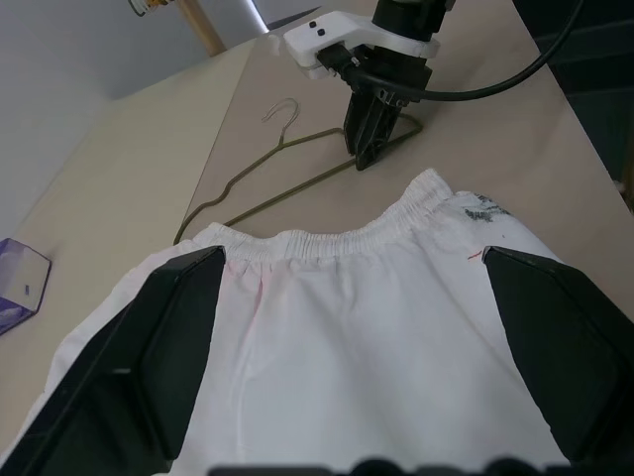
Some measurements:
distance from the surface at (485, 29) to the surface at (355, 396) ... 40.5 centimeters
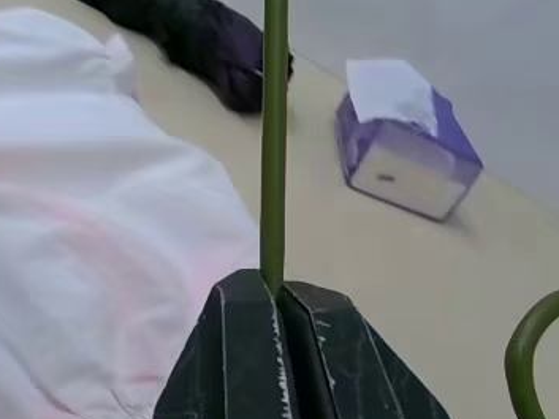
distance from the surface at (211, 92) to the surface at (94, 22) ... 11.8 centimeters
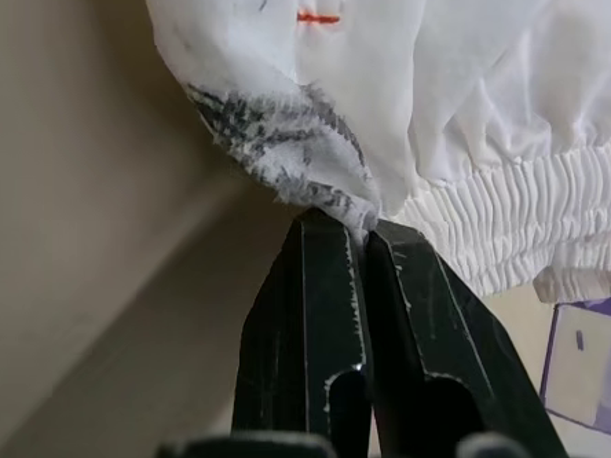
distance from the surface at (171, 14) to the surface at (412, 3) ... 4.5 centimeters
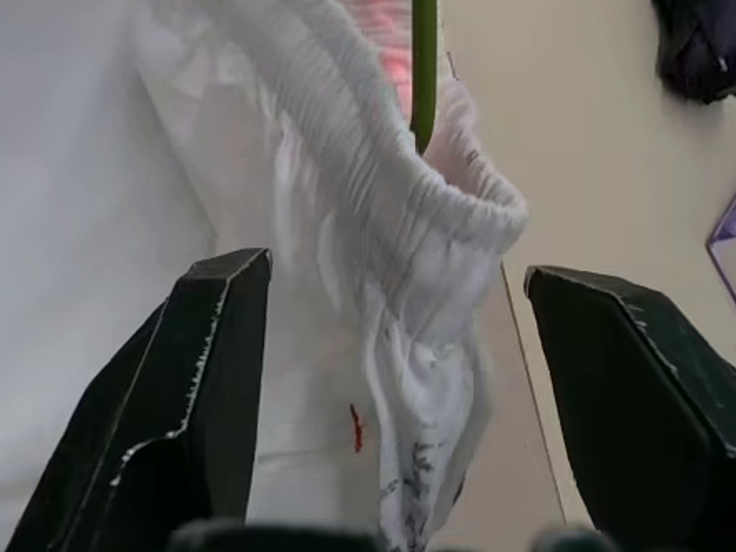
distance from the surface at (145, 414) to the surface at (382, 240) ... 4.3 centimeters
